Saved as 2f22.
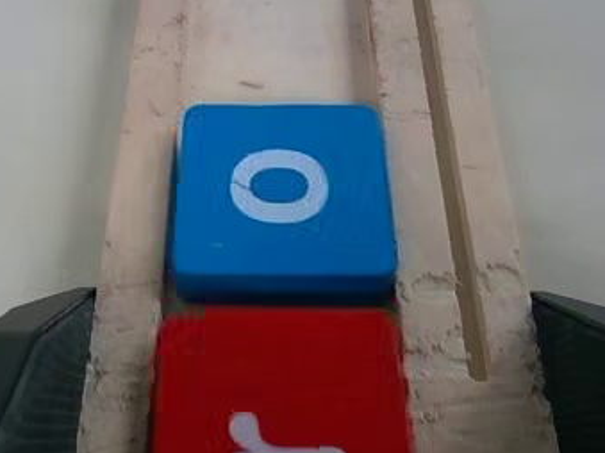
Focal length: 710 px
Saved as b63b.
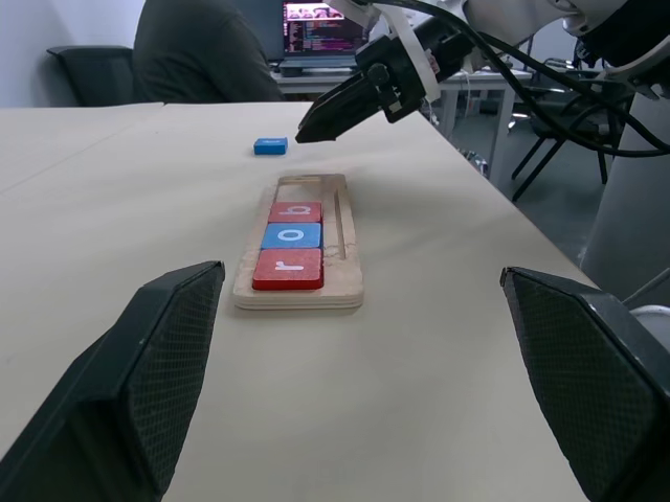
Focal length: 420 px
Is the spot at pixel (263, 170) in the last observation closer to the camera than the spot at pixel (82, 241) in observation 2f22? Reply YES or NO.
NO

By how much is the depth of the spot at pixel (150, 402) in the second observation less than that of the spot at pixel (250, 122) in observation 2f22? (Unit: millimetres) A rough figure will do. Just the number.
49

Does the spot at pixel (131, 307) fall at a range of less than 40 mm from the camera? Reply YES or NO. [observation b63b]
NO

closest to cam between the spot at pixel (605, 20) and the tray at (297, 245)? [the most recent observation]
tray at (297, 245)

